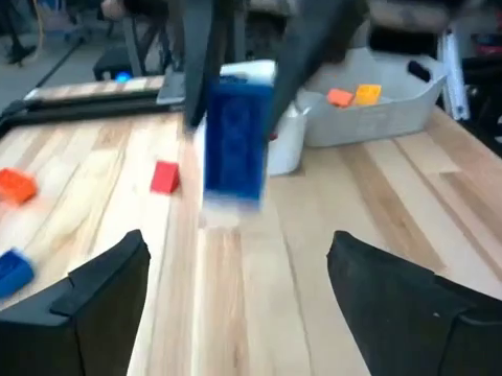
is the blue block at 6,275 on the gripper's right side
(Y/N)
N
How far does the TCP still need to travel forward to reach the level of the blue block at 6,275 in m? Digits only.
0.170
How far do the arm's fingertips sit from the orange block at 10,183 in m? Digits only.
0.416
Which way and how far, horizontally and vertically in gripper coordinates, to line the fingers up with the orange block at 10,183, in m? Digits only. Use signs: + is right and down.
(-0.262, 0.082)
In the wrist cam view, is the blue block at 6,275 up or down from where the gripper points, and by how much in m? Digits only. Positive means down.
0.125
